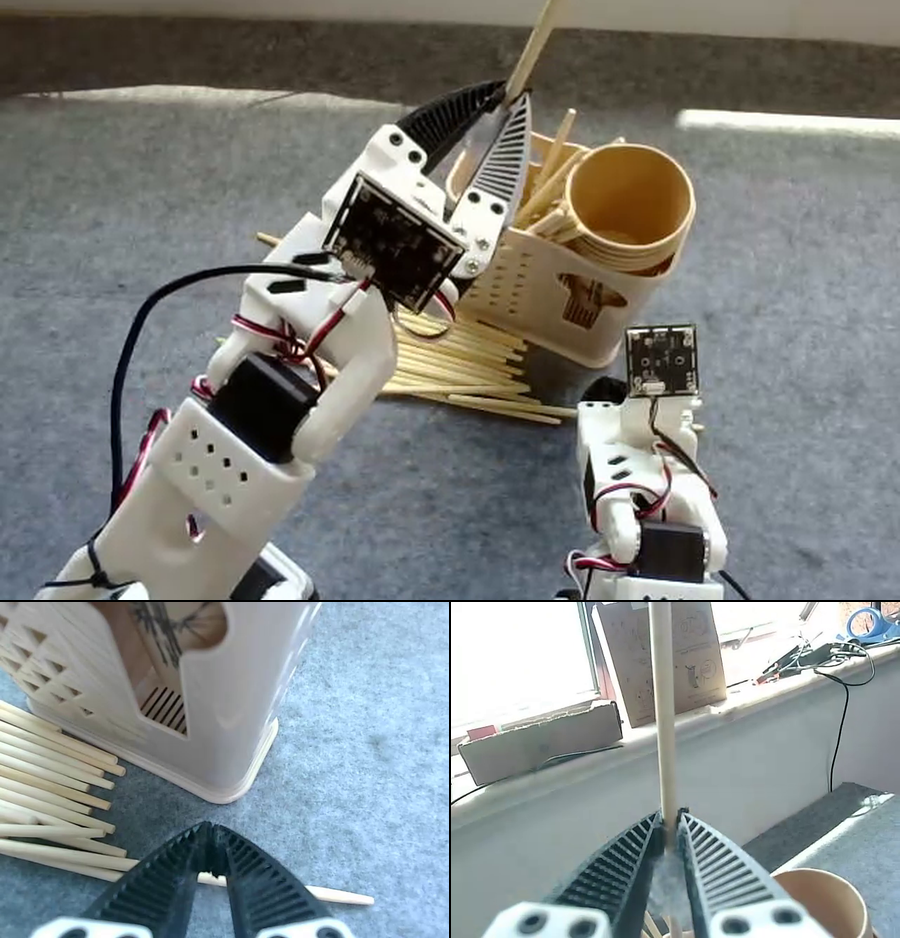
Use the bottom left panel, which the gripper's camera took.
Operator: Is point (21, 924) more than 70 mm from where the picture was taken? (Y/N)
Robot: Y
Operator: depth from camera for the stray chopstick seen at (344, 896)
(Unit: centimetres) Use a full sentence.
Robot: The z-distance from the camera to the stray chopstick seen at (344, 896) is 15.7 cm.
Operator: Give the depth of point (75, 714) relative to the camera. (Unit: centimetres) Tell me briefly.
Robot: The distance between the lens and point (75, 714) is 16.2 cm.
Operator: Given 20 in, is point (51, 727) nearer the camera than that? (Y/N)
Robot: Y
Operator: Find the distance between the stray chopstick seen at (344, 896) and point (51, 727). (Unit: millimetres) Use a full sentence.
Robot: The direct distance between the stray chopstick seen at (344, 896) and point (51, 727) works out to 180 mm.
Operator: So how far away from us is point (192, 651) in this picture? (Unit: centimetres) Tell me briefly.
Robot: Point (192, 651) has a depth from the camera of 7.8 cm.
